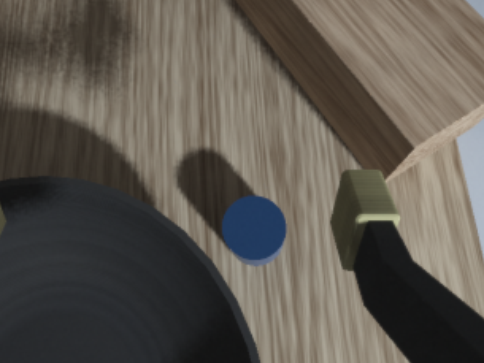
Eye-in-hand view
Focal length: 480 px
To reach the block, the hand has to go right.
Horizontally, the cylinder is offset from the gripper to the right.
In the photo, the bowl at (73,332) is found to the left of the gripper.
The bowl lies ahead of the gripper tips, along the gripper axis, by three centimetres.
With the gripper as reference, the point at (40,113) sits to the left.
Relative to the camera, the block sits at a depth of nineteen centimetres.
